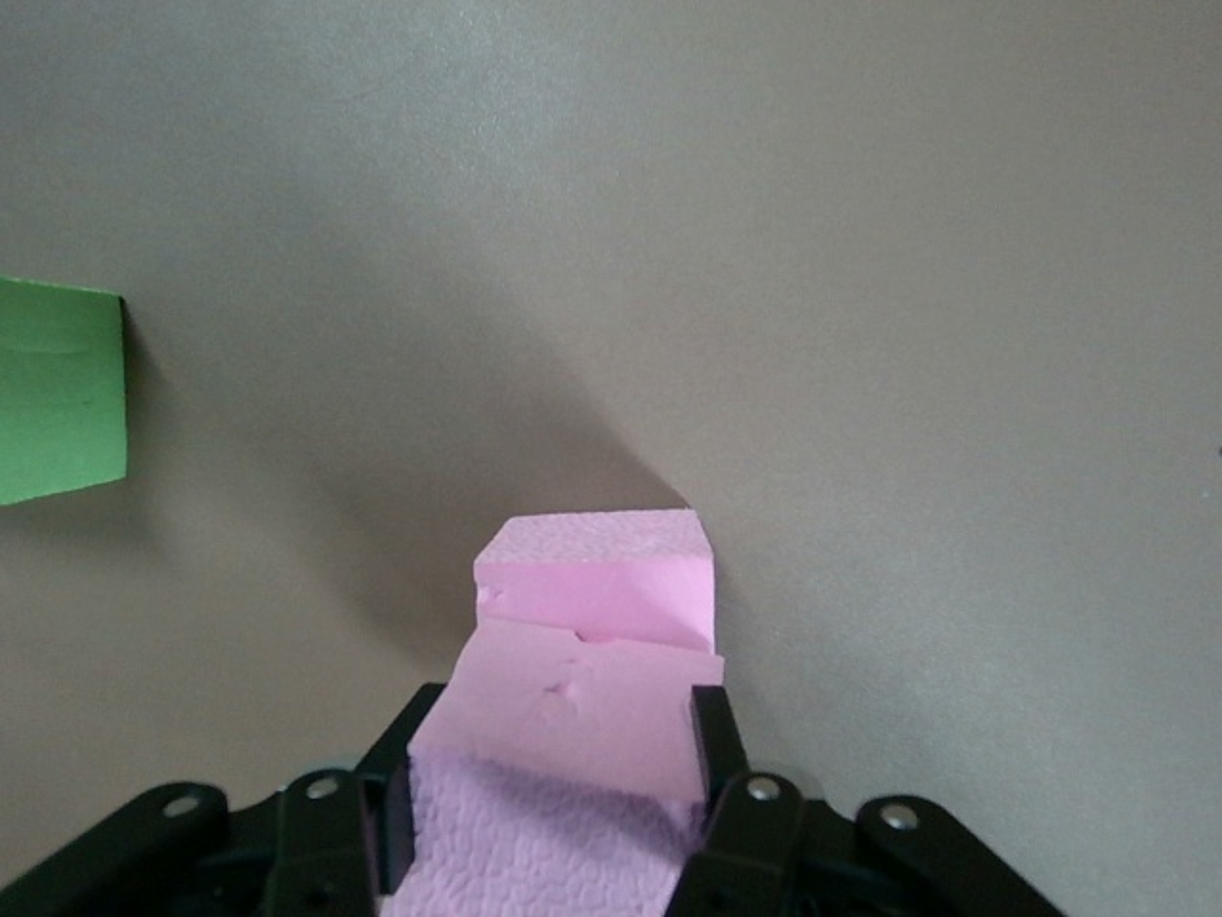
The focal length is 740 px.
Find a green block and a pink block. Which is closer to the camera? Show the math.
Green block: pixel (62, 333), depth ≈ 21.2 cm
Pink block: pixel (596, 574), depth ≈ 18.5 cm
Compare the depths: 18.5 < 21.2
Closer: pink block
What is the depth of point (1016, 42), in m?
0.22
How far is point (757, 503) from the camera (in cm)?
24.3
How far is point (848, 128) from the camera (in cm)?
22.7
